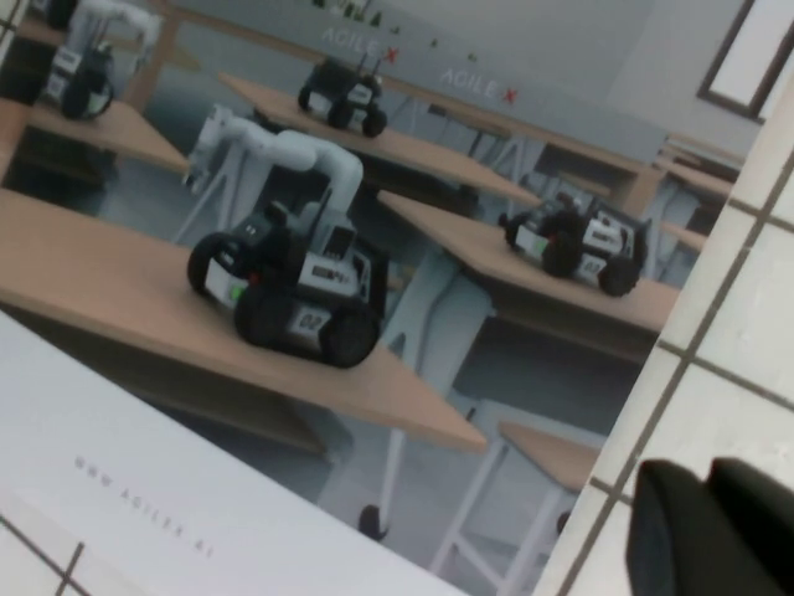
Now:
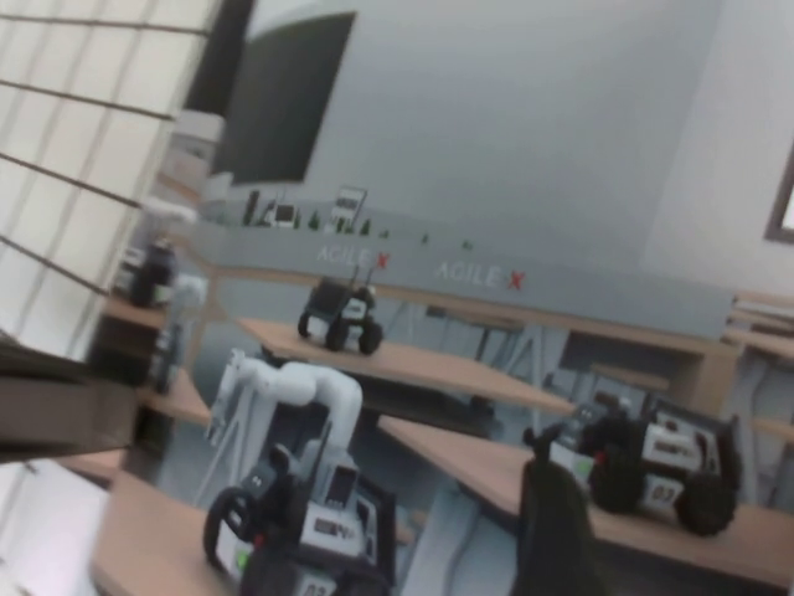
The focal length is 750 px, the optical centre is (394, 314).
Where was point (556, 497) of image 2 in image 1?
on the gripper
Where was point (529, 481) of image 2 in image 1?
on the gripper
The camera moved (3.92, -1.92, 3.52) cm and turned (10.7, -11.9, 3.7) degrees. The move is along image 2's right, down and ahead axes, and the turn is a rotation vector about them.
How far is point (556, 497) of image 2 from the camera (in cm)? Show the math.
Match in image 1: it moves with the camera, so can't triangulate
Depth ≈ 10.1 cm
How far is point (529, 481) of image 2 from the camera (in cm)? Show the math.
Match in image 1: it moves with the camera, so can't triangulate
Depth ≈ 10.7 cm
